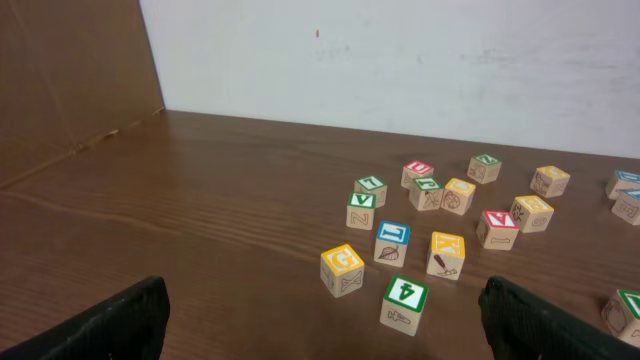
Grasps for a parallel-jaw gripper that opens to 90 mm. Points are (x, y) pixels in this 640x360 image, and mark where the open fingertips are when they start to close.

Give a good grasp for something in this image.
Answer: [[470, 234], [519, 238]]

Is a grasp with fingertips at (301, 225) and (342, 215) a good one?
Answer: No

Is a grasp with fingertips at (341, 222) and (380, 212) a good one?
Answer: Yes

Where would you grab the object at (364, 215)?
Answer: [[339, 213], [382, 220]]

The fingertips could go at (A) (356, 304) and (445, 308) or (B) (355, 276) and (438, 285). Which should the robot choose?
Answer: A

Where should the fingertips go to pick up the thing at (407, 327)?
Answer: [[374, 298], [434, 323]]

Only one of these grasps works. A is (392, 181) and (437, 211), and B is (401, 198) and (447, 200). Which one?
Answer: A

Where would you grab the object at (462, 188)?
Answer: [[403, 188], [474, 201]]

